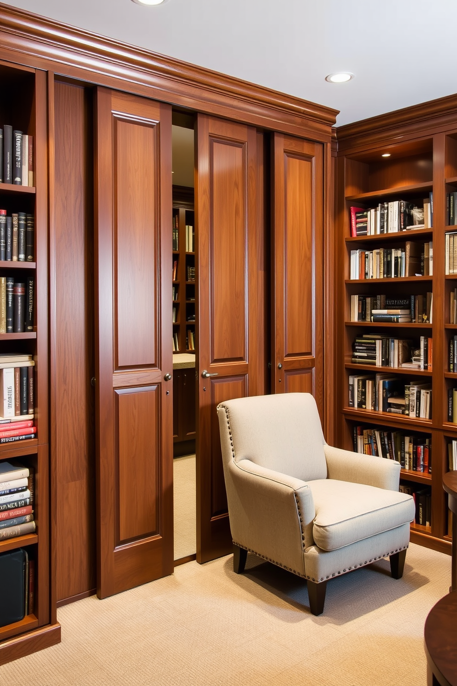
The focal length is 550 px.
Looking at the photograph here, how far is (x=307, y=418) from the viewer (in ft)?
10.4

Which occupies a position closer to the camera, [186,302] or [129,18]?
[129,18]

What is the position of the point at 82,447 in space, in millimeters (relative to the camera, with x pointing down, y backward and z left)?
(507, -2666, 705)

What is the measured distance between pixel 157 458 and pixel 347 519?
1011 millimetres

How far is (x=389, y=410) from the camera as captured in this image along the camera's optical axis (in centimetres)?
370

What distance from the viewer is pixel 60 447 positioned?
8.52ft

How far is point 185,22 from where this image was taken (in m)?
2.34

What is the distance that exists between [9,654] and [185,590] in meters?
0.86

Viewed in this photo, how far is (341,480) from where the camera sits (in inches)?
122

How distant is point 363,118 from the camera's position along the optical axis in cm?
359

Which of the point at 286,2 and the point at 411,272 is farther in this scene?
the point at 411,272

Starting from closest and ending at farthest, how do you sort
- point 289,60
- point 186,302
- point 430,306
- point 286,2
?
point 286,2 < point 289,60 < point 430,306 < point 186,302

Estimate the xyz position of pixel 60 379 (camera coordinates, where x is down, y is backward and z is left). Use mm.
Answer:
(170, -2586, 787)

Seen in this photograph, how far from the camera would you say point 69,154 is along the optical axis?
2590 mm

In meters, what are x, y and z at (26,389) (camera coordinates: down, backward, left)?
(0.20, -2.35, 0.86)

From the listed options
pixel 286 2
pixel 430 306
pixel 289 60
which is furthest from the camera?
pixel 430 306

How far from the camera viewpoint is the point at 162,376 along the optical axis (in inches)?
113

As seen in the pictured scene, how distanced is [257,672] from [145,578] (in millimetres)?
902

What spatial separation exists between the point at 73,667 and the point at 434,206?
9.95ft

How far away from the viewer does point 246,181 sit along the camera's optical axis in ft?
10.6

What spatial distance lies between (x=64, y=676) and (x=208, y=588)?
86 cm

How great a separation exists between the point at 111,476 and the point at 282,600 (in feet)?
3.33

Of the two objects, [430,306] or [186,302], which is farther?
[186,302]
